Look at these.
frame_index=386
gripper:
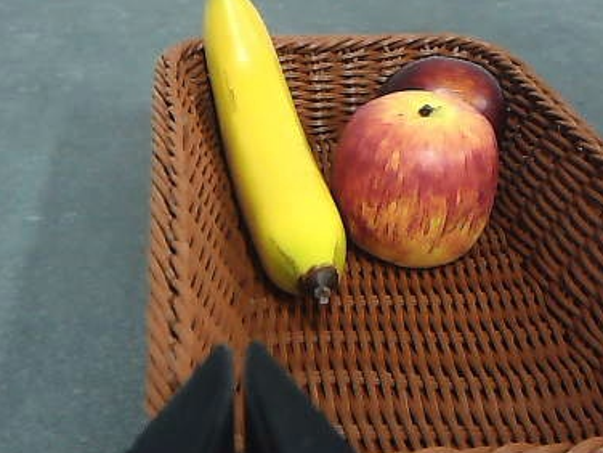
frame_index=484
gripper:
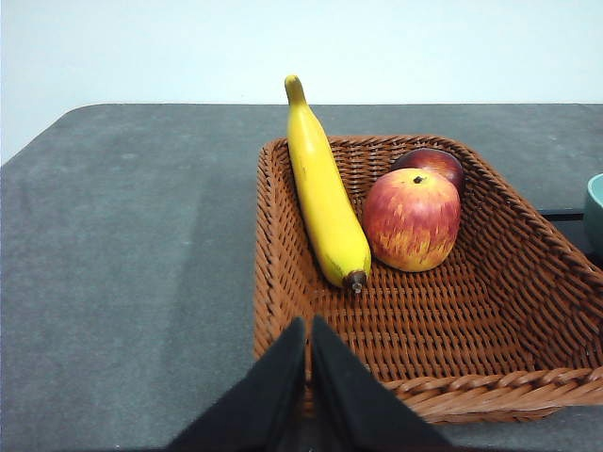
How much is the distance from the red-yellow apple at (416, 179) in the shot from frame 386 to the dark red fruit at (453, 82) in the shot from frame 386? ~8.5 cm
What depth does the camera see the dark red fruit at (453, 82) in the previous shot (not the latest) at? The dark red fruit at (453, 82) in the previous shot (not the latest) sits about 35.2 cm away.
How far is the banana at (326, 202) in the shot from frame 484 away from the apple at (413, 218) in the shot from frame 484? I get 6.7 cm.
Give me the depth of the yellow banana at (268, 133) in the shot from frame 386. 33.2 cm.
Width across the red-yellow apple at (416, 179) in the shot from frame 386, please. Looks like 6.8 cm.
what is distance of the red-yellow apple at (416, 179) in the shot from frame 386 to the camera Depth: 29.0 cm.
